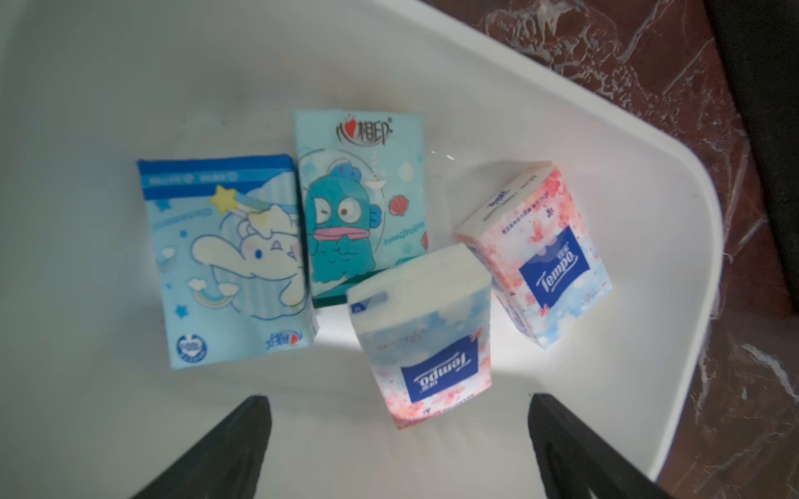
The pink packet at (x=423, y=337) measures 49 millimeters across.
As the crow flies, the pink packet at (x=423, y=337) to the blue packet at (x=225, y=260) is 76 millimeters.
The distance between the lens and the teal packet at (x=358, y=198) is 110 millimeters.
